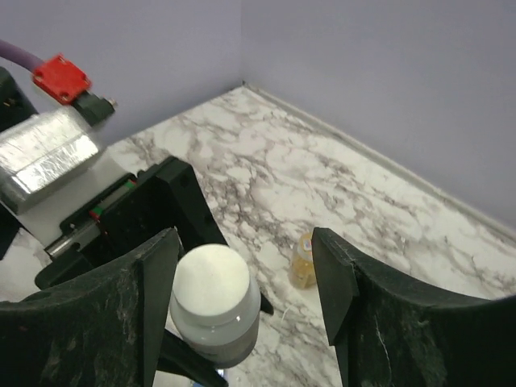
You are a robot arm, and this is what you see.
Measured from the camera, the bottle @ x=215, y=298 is 15 cm away.
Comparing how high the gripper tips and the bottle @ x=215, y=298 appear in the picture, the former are higher.
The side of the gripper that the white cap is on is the left.
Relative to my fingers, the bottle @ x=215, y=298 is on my left.
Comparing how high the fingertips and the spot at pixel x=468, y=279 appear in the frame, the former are higher.
